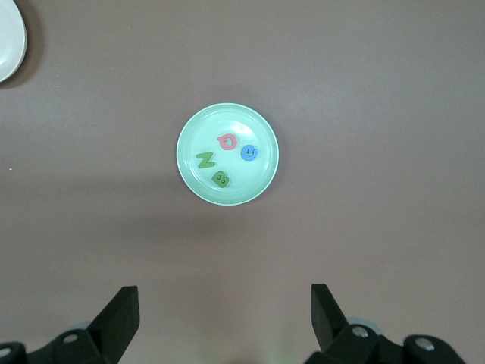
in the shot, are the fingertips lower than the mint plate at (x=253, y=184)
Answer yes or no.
yes
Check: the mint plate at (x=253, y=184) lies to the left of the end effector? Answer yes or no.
no
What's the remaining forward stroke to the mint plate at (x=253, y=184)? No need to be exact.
17 in
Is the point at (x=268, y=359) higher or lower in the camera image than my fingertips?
lower
